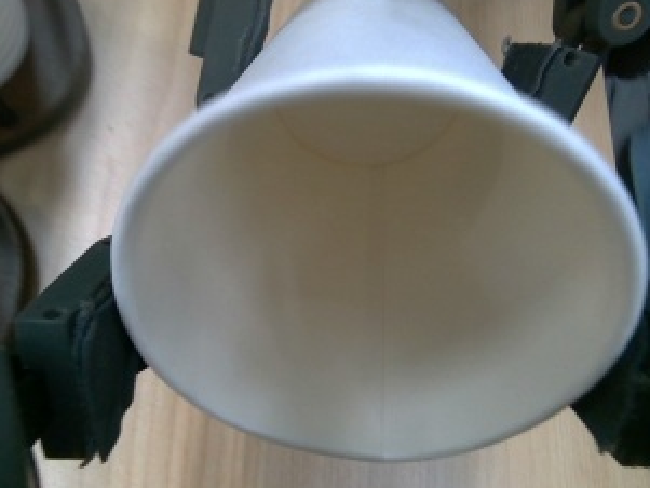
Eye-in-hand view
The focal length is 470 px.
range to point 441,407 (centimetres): 8.6
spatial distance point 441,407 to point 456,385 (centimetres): 0.5
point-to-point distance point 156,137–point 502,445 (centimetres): 19.8
